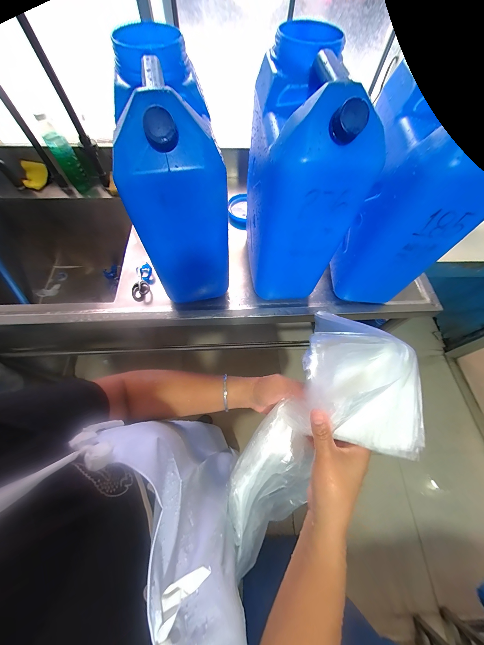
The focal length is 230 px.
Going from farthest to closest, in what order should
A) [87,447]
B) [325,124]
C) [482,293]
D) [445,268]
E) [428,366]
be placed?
[428,366] → [482,293] → [445,268] → [325,124] → [87,447]

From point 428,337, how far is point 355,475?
1.715 m

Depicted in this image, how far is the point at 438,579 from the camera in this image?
111.2 cm

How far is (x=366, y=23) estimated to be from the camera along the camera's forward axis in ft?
2.052

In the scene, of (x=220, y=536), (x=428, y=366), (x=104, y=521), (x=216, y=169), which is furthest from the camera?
(x=428, y=366)

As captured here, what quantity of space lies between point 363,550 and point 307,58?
1657 mm

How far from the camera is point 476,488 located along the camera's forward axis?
1210 millimetres

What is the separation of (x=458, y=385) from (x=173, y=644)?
5.994ft

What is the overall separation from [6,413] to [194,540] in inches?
8.42

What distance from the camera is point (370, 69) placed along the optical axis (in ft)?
2.274

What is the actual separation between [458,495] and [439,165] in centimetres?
168.9

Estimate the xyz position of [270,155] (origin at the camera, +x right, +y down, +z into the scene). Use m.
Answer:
(0.045, -0.262, 0.360)

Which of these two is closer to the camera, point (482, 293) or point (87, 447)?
point (87, 447)

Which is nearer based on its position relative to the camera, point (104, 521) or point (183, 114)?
point (104, 521)

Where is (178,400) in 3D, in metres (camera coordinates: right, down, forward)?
(-0.099, 0.121, 0.355)

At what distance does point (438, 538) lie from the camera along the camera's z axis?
1196 millimetres

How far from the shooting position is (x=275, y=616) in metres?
0.251

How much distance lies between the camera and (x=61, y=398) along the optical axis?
24.9cm

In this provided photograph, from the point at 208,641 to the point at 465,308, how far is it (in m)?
1.852

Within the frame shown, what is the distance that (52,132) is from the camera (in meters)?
0.775

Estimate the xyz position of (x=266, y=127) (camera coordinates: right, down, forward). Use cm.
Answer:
(4.1, -33.1, 39.0)

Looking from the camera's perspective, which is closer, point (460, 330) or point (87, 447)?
point (87, 447)

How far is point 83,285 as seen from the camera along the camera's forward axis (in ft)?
3.645
